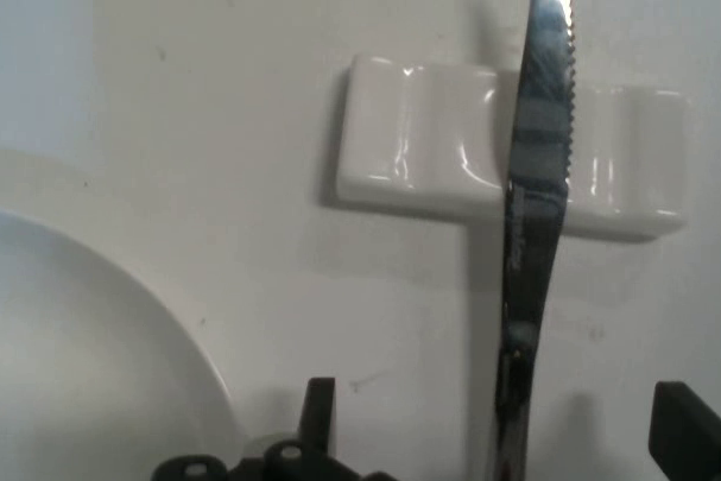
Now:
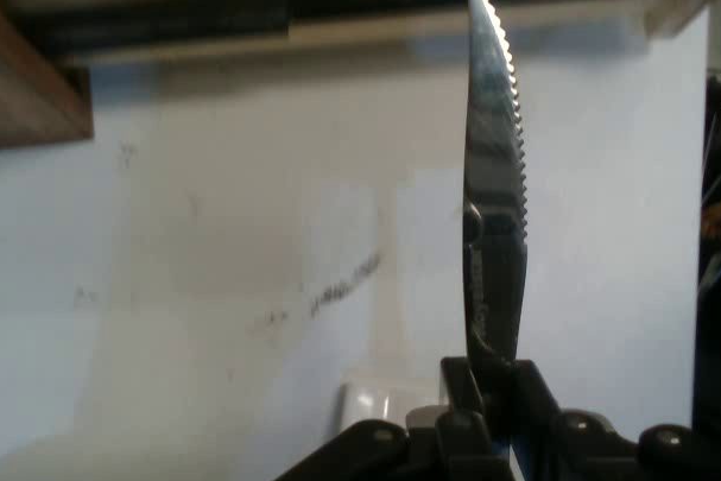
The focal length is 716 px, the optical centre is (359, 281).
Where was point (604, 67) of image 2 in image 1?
out of view
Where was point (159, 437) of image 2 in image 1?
[54, 157]
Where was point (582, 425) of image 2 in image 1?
on the gripper
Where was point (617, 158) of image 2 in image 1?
out of view
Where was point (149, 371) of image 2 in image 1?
[30, 52]
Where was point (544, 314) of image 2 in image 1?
out of view
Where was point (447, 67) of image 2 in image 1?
out of view
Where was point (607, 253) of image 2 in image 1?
out of view
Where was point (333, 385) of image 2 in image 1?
[332, 73]
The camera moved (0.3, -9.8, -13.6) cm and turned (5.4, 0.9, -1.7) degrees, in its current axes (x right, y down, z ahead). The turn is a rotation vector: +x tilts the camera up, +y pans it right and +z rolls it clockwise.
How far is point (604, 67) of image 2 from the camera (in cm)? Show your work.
In image 1: out of view, so can't triangulate
Depth ≈ 39.8 cm
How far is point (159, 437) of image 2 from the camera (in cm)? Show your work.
In image 1: (54, 157)
Lens distortion: small
Corrected for the turn = (54, 157) rotated by (-5.4, -0.9, 1.7) degrees = (47, 216)
Disparity in y = 216 - 437 = -221 px
Pixels from centre = 216 - 281 = -65 px
Depth = (focal length · move down - pixels from centre · move ahead) / disparity = (716 · (-9.8) - (-65) · (-13.6)) / (-221) = (-7016.8 - 884) / (-221) = -7900.8 / (-221) = 35.8 cm
